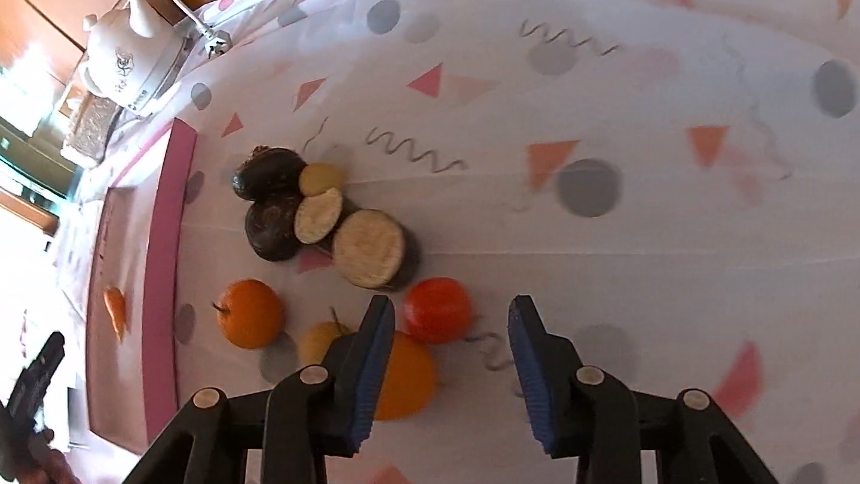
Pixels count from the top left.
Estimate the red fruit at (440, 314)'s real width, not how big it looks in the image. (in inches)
1.1 inches, roughly.
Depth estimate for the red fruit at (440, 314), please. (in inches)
About 5.6 inches from the camera.
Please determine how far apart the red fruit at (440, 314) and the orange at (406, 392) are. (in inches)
Roughly 1.3 inches.
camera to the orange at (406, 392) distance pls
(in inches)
Around 5.0 inches.
